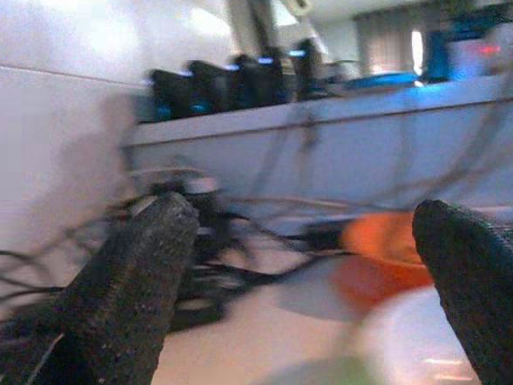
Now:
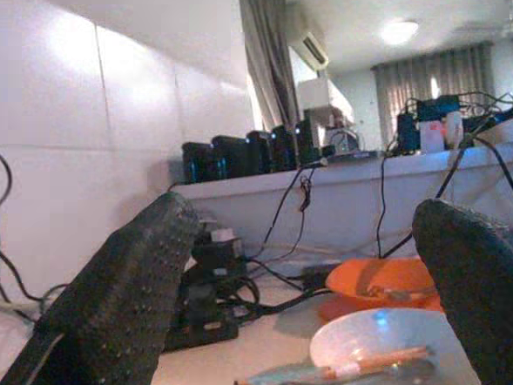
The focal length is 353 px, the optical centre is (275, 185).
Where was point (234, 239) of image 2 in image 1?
[217, 190]
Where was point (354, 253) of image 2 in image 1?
[368, 207]
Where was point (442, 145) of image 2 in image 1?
[482, 72]
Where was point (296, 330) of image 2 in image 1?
[307, 307]
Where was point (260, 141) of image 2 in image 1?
[248, 69]
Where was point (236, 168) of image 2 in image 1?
[218, 102]
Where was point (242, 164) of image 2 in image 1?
[225, 98]
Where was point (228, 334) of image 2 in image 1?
[220, 314]
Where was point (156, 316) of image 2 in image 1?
on the gripper
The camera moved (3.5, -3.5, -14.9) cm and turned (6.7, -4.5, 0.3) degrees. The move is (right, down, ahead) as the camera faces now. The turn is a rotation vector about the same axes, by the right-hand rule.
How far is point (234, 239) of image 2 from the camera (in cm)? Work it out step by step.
In image 1: (217, 190)
Lens distortion: small
Corrected for the turn = (217, 190) rotated by (-6.7, 4.5, -0.3) degrees = (245, 232)
Parallax in x = 245 − 234 = 11 px
Pixels from centre = 245 − 275 = -30 px
Depth = (focal length × move right − pixels from centre × move ahead) ÷ parallax = (353 × 3.5 − (-30) × (-14.9)) ÷ 11 = (1235.5 − 447) ÷ 11 = 788.5 ÷ 11 = 71.7 cm
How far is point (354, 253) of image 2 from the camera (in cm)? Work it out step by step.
In image 1: (368, 207)
Lens distortion: small
Corrected for the turn = (368, 207) rotated by (-6.7, 4.5, -0.3) degrees = (400, 249)
Parallax in x = 400 − 354 = 46 px
Pixels from centre = 400 − 275 = 125 px
Depth = (focal length × move right − pixels from centre × move ahead) ÷ parallax = (353 × 3.5 − 125 × (-14.9)) ÷ 46 = (1235.5 − (-1862.5)) ÷ 46 = 3098 ÷ 46 = 67.3 cm
